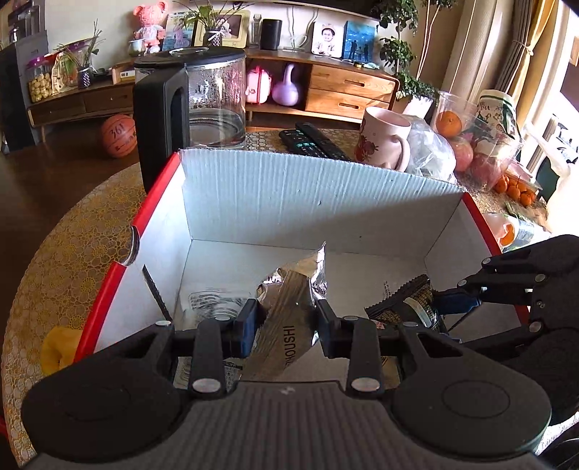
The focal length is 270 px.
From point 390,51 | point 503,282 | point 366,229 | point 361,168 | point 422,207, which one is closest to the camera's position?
point 503,282

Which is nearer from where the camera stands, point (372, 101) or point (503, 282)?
point (503, 282)

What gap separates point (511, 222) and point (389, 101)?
1.382 metres

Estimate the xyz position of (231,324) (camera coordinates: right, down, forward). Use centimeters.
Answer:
(-2.2, 3.4, 10.6)

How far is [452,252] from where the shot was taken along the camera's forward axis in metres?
0.243

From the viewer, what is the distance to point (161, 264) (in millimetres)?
194

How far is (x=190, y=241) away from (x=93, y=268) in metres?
0.118

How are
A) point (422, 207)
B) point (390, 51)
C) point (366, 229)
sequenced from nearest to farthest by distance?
point (422, 207)
point (366, 229)
point (390, 51)

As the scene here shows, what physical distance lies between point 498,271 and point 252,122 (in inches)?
66.69

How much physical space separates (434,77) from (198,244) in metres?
1.887

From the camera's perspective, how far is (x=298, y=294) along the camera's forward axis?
0.453 feet

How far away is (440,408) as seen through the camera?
45mm

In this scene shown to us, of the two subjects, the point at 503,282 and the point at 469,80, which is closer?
the point at 503,282

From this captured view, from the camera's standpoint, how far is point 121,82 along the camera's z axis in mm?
1177

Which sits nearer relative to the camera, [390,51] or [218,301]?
[218,301]

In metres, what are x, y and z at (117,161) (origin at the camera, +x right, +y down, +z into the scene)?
(-0.917, -0.433, 1.220)

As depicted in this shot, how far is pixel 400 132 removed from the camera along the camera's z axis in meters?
0.369

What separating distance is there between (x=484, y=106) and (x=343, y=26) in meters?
1.396

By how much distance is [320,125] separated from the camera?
5.029 ft

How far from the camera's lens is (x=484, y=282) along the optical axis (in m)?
0.143

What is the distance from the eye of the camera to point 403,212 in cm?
25.1

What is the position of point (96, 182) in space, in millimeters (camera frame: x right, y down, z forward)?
(-952, -292, 1100)

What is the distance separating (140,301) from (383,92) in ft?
5.344
